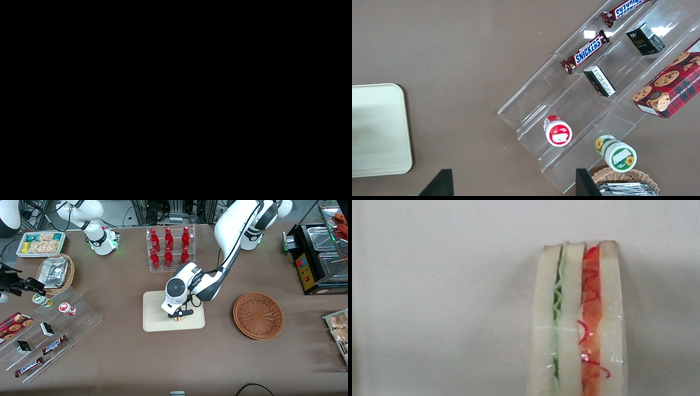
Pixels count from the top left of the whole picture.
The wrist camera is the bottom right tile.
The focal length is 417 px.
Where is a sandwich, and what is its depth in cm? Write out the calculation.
Pixel: (576, 374)
Edges: (529, 380), (625, 385)
Apparent span = √((625 - 529)² + (385 - 380)²) = 96 px
Physical span ≈ 5.0 cm
Depth = focal length × physical span / apparent span = 417 × 5.0 / 96 = 21.7 cm
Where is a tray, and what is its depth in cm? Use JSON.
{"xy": [432, 239], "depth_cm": 26.3}
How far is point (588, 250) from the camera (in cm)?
25.9
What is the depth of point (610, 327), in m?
0.22
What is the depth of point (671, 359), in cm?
28.2
